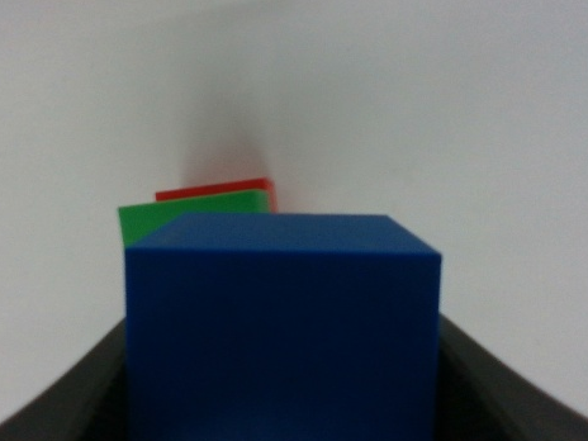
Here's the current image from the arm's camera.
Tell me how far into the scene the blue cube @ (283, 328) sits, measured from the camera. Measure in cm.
10.1 cm

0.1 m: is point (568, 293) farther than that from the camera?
yep

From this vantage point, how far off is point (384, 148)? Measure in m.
0.288 m

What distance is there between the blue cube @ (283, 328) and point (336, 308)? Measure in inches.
0.4 in

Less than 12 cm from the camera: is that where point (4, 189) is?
nope

